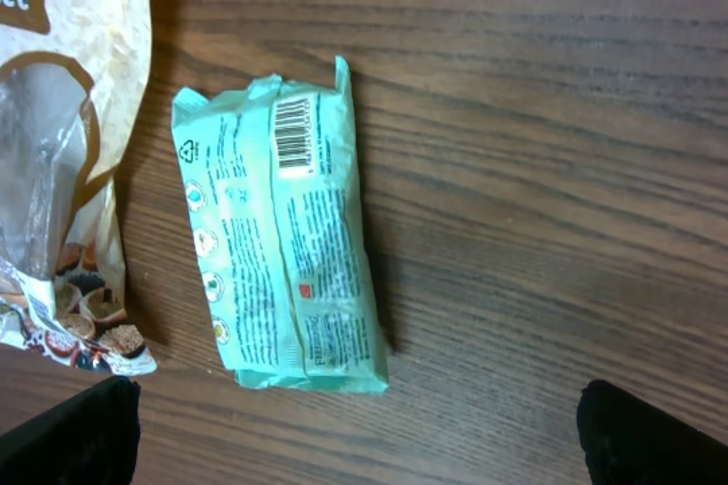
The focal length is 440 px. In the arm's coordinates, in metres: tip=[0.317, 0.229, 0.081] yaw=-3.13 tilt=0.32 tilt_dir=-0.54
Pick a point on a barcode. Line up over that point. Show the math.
Barcode: at (294, 109)
Going straight down, the gripper lands at: (429, 272)
Offset right in the picture ≈ -0.046 m
Offset up in the picture ≈ 0.064 m
Picture right, in the arm's axes = (cos(yaw), sin(yaw)) = (cos(-3.13), sin(-3.13)) = (-1.000, -0.012)
Picture up, in the arm's axes = (-sin(yaw), cos(yaw)) = (0.012, -1.000)
Move = offset right × picture right + offset up × picture up = -0.046 × (-1.000, -0.012) + 0.064 × (0.012, -1.000) = (0.047, -0.063) m
New position = tip + move = (0.317, 0.229) + (0.047, -0.063) = (0.364, 0.166) m
Length of the move = √(0.047² + (-0.063)²) = 0.079 m
Already lined up (within 0.02 m)? 0.079 ≥ 0.02, so no
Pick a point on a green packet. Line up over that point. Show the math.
Green packet: at (263, 140)
Going straight down, the gripper lands at: (429, 272)
Offset right in the picture ≈ -0.058 m
Offset up in the picture ≈ 0.053 m
Picture right, in the arm's axes = (cos(yaw), sin(yaw)) = (cos(-3.13), sin(-3.13)) = (-1.000, -0.012)
Picture up, in the arm's axes = (-sin(yaw), cos(yaw)) = (0.012, -1.000)
Move = offset right × picture right + offset up × picture up = -0.058 × (-1.000, -0.012) + 0.053 × (0.012, -1.000) = (0.059, -0.052) m
New position = tip + move = (0.317, 0.229) + (0.059, -0.052) = (0.376, 0.177) m
Length of the move = √(0.059² + (-0.052)²) = 0.079 m
Already lined up (within 0.02 m)? 0.079 ≥ 0.02, so no
